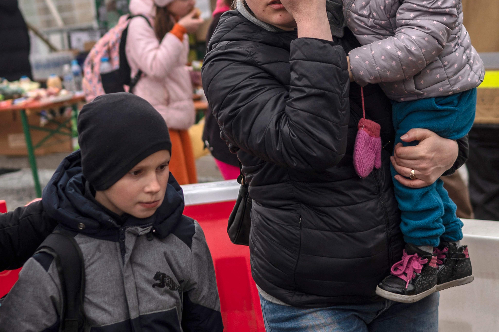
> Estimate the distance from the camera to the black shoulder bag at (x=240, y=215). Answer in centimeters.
Depth: 191 cm.
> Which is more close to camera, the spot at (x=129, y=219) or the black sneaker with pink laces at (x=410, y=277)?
The black sneaker with pink laces at (x=410, y=277) is closest.
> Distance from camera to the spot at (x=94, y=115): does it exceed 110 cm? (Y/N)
Y
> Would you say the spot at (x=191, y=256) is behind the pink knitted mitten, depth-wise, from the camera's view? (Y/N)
Y
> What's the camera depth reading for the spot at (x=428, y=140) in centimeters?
Approximately 166 cm.
